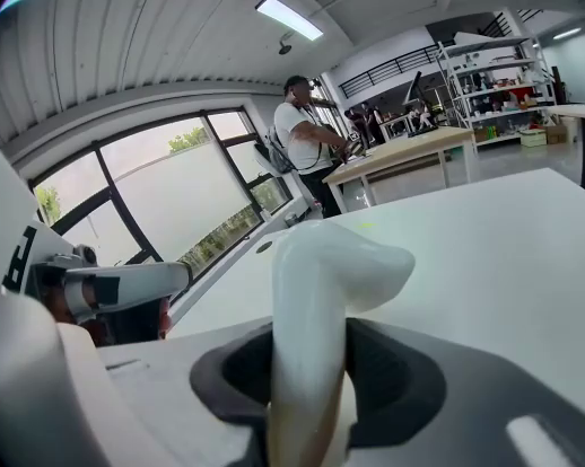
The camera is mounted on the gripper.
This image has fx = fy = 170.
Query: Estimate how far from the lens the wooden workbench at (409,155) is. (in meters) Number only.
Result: 0.763
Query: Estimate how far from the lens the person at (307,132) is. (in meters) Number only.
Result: 1.113
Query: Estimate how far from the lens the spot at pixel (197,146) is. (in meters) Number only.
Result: 2.323
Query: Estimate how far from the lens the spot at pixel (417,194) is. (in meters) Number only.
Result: 1.722
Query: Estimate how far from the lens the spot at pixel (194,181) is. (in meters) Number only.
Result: 2.292
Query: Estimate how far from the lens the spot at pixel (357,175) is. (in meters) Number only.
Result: 1.005
